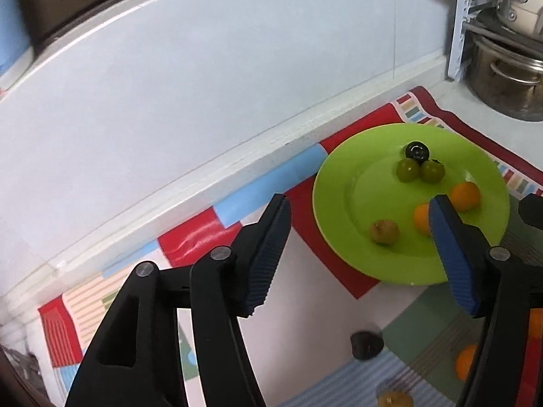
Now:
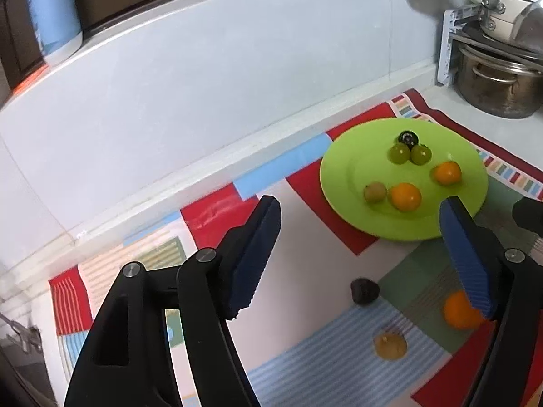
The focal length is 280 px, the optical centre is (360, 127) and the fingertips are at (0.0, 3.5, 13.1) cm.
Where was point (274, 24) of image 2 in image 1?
[252, 17]
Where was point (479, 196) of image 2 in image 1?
[501, 223]
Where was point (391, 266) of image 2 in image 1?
[398, 311]
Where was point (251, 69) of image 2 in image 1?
[226, 73]
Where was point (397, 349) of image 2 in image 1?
out of view
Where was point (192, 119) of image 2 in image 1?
[160, 137]
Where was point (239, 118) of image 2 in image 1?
[215, 131]
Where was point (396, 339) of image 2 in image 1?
[402, 401]
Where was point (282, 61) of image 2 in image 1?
[264, 61]
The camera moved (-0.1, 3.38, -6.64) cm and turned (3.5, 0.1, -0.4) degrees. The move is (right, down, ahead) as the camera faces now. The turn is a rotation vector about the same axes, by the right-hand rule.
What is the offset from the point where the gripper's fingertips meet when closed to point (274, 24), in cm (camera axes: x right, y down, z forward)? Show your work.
Same point in image 1: (252, 17)
Lens distortion: too large to triangulate
Depth by eye ≈ 31.5 cm
Right of the camera ≈ -10.5 cm
Down from the camera ≈ -12.6 cm
Offset = (right, down, depth) − fingertips = (-10.5, -12.6, 31.5) − (0.0, 3.5, 13.1) = (-10.5, -16.1, 18.4) cm
If I closed now, would that point be between the fingertips? no
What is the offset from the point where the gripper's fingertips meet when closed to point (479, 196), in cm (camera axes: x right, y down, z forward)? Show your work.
Same point in image 1: (501, 223)
Lens distortion: too large to triangulate
Depth by eye ≈ 31.6 cm
Right of the camera ≈ 14.8 cm
Down from the camera ≈ 8.5 cm
Offset = (right, down, depth) − fingertips = (14.8, 8.5, 31.6) − (0.0, 3.5, 13.1) = (14.8, 5.0, 18.5) cm
If I closed now, would that point be between the fingertips? no
